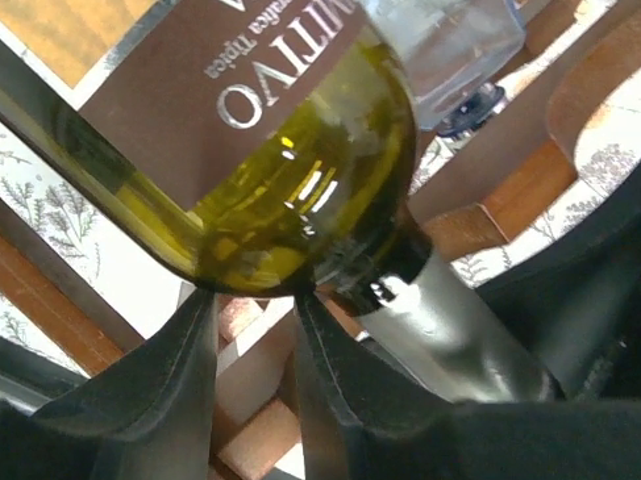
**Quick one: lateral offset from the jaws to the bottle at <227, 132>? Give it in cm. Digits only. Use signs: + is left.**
0.5

